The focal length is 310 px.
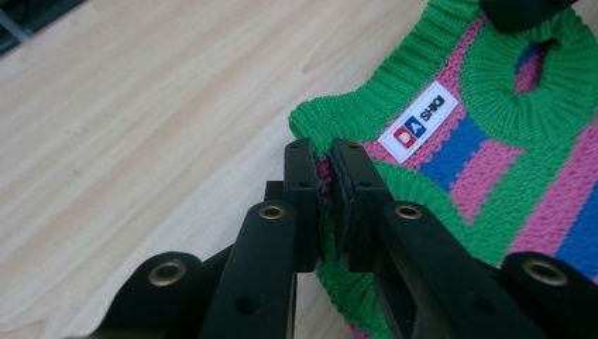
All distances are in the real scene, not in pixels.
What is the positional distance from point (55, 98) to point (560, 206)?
272 mm

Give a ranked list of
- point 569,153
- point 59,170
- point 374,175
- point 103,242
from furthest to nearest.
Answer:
point 59,170 → point 103,242 → point 569,153 → point 374,175

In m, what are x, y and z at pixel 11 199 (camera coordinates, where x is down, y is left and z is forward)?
(0.016, 0.154, 0.163)

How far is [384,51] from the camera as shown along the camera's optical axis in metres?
0.180

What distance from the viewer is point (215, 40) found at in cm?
19.9

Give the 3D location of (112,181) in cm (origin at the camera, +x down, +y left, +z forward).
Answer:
(0.6, 9.9, 16.2)

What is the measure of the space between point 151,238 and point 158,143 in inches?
2.09

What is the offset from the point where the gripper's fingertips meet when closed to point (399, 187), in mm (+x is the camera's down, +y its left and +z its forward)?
(5, -32, 16)

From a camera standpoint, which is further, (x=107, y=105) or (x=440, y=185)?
(x=107, y=105)

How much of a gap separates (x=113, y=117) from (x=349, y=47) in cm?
14.6

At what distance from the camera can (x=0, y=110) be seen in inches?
7.55

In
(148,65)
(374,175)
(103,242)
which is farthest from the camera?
(148,65)

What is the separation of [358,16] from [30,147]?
21.3cm

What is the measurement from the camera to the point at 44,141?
0.178m

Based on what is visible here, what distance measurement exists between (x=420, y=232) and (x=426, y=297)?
1.7 centimetres

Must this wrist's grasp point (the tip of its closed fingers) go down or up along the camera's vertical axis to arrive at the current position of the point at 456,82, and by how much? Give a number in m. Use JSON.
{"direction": "up", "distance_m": 0.043}

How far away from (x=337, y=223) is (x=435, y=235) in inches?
1.35

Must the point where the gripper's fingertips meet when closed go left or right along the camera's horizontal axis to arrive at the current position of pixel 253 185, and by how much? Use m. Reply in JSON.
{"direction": "left", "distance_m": 0.033}

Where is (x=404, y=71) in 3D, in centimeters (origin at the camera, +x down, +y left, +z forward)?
(-4.8, -5.1, 15.0)

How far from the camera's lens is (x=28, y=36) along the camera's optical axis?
221 millimetres

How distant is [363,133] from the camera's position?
14.5 centimetres

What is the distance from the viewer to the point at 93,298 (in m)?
0.136

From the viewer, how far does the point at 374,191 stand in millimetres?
80

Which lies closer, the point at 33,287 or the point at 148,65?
the point at 33,287

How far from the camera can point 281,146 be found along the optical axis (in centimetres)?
15.9

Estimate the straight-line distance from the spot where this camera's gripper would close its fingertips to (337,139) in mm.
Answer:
15

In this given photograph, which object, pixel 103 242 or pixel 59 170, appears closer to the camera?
pixel 103 242
